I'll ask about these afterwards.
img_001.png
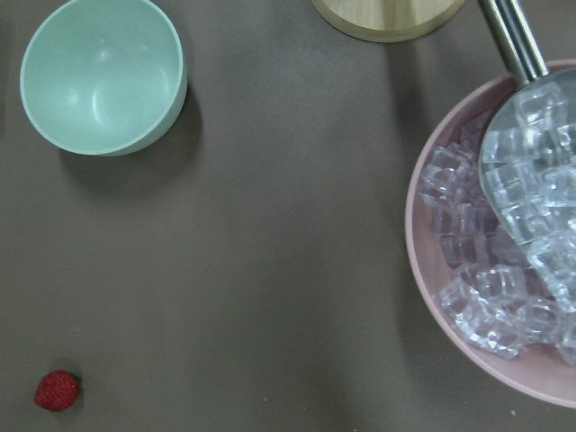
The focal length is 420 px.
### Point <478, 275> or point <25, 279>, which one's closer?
Point <478, 275>.

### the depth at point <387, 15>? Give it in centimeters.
34.9 cm.

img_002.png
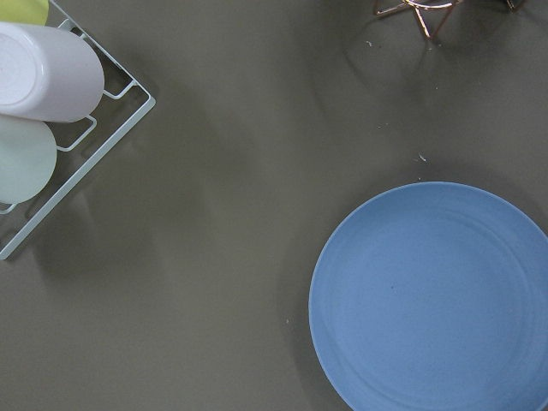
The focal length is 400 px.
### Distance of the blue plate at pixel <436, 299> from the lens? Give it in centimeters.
36.4 cm.

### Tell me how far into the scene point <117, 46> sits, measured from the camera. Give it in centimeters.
41.6 cm.

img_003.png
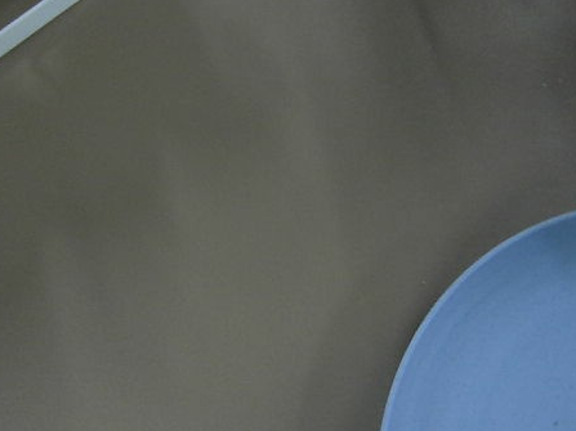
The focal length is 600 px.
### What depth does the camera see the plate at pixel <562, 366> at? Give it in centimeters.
25.8 cm.

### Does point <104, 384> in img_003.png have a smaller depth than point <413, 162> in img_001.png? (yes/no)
Yes.

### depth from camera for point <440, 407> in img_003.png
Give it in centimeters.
25.3 cm.

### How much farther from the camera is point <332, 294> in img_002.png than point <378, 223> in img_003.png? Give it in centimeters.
9.3 cm.

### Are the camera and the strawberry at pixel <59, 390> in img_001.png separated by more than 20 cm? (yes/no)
Yes.

